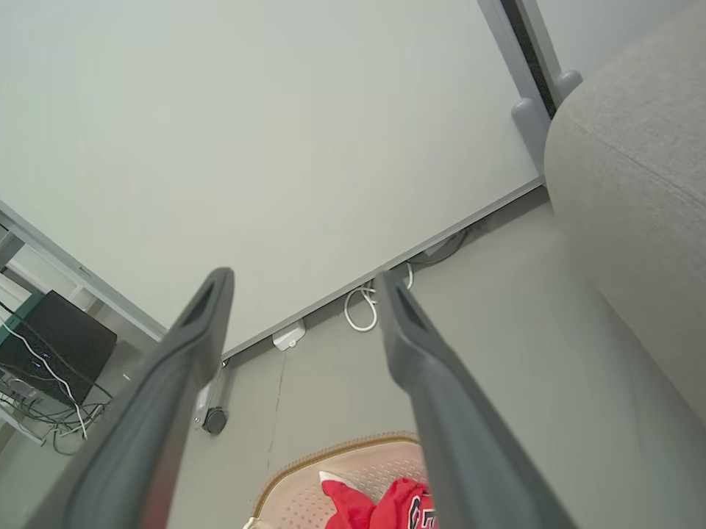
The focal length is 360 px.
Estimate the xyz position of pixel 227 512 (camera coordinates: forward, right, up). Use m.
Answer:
(0.715, -0.260, -0.519)

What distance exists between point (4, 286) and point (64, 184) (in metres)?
1.82

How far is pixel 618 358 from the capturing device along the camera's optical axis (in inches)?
20.97

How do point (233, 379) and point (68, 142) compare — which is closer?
point (68, 142)

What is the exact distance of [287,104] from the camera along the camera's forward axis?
0.63 m

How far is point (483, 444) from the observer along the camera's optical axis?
6.2cm

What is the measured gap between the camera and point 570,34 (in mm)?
611

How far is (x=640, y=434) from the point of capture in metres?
0.46

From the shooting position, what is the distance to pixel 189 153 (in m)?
0.66

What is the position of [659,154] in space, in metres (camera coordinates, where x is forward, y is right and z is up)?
(0.284, 0.225, 0.081)

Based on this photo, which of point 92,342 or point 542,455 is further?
point 92,342

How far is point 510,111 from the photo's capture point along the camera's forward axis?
26.61 inches

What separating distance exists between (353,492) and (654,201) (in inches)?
18.27

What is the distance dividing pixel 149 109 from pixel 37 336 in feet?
5.11

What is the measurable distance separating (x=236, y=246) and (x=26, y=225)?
0.48m

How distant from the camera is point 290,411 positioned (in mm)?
812

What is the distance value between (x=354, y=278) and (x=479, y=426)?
0.81m

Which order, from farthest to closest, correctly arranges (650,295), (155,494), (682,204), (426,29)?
(426,29) > (650,295) > (682,204) > (155,494)

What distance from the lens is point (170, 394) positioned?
2.55 inches

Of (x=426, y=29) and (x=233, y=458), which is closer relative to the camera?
(x=426, y=29)

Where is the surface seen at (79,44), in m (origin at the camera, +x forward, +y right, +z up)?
(0.536, -0.457, 0.372)

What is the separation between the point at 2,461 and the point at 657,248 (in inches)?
112.78

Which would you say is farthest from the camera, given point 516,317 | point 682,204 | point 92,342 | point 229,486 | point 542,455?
point 92,342
